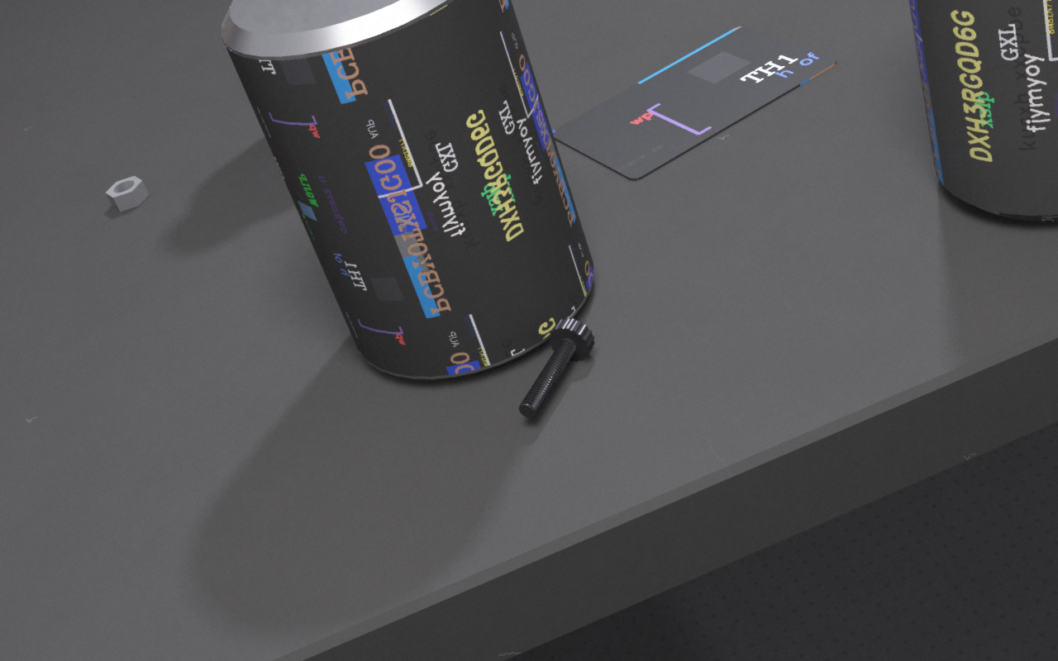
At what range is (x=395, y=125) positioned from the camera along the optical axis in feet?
1.244

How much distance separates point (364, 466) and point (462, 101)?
10.1 cm

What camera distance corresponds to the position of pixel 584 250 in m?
0.438

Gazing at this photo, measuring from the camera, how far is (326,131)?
0.382 meters

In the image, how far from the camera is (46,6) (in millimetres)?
802

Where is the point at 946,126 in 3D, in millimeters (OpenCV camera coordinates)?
(111, -54, 409)

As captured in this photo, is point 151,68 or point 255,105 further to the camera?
point 151,68

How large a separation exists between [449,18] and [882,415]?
0.468 ft

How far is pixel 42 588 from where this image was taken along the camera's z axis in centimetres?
40.7

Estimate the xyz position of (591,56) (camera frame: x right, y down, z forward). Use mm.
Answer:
(23, -102, 571)

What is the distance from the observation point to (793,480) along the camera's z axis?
0.375m

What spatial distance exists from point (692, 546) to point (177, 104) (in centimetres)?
36.0

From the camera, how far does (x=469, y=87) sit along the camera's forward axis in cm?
38.3

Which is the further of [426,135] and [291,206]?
[291,206]

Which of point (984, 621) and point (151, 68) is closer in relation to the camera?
point (151, 68)

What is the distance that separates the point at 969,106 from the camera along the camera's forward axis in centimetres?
39.6

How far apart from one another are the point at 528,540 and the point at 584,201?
0.152 meters
